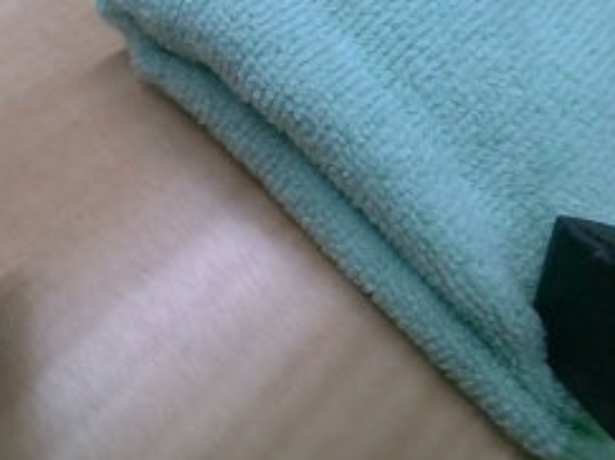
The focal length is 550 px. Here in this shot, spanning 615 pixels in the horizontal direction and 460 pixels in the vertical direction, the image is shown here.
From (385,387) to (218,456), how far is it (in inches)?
1.24

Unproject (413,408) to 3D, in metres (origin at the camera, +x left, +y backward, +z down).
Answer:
(-0.018, -0.098, 0.031)

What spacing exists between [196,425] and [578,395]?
0.058m

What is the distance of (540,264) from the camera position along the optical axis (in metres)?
0.094

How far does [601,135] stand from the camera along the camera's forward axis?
0.345ft

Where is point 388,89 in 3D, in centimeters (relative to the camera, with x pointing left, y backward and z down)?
(-1.3, -9.4, -2.3)

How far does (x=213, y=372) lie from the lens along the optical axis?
0.308ft

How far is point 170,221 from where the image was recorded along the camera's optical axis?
10.4 cm

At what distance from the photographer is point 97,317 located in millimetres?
94

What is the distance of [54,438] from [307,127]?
0.066 m

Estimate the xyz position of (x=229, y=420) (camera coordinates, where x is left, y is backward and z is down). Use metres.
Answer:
(0.013, -0.091, 0.032)

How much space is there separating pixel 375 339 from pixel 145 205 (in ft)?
0.165

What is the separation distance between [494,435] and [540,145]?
0.165ft

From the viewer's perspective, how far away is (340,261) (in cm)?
10.4

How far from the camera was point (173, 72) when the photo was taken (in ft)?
0.330

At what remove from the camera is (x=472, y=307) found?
8.9cm

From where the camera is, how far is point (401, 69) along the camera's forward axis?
9.6 centimetres
